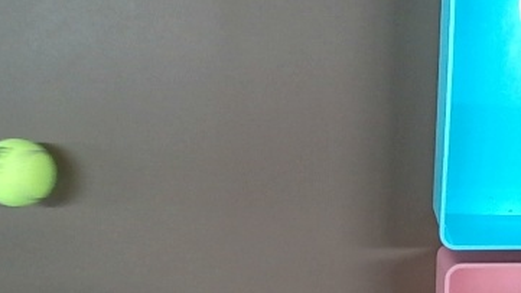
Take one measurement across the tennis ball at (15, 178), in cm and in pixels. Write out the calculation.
True span ≈ 6.6 cm
Opposite edges: (15, 139), (15, 205)
Apparent span = 205 - 139 = 66 px
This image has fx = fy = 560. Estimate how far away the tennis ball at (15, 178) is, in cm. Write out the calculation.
Distance = focal length × true span / apparent span = 560 × 6.6 / 66 = 56.0 cm
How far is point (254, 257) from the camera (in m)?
0.603
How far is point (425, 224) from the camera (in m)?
0.594
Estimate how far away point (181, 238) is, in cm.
60.0
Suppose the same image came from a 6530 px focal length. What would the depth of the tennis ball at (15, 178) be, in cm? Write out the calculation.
Distance = focal length × true span / apparent span = 6530 × 6.6 / 66 = 653.0 cm
